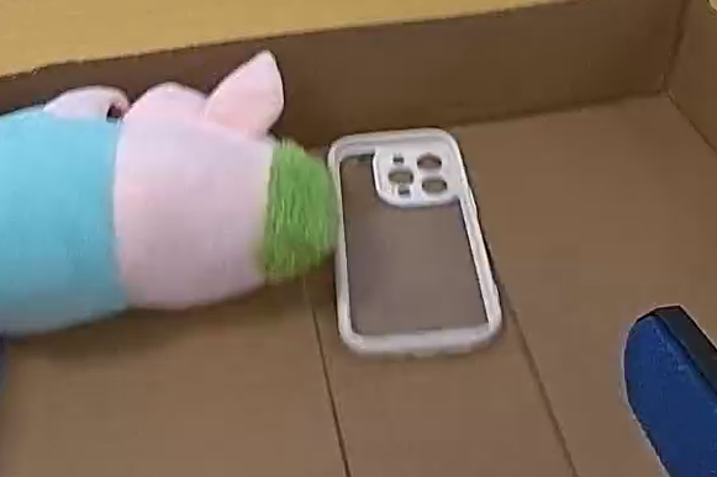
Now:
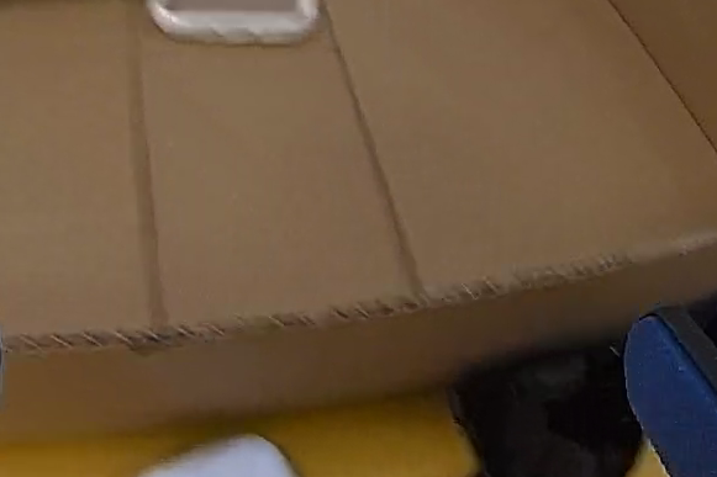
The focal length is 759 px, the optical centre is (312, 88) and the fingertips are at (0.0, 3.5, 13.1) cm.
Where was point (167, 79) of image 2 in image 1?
[362, 402]
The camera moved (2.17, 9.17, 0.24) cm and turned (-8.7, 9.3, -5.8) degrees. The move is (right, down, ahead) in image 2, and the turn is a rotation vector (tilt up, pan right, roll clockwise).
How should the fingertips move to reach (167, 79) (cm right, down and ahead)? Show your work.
Same point in image 1: (362, 402)
Lens distortion: too large to triangulate
Estimated depth ≈ 31.4 cm
Right of the camera = (x − centre x) × depth ÷ focal length = (167 − 312) × 31.4 ÷ 759 = -6.0 cm
Down from the camera = (y − centre y) × depth ÷ focal length = (79 − 88) × 31.4 ÷ 759 = -0.4 cm
From the fingertips = (right, down, depth) − fingertips = (-6.0, -0.4, 31.4) − (0.0, 3.5, 13.1) = (-6.0, -3.9, 18.3) cm
Between the fingers? no
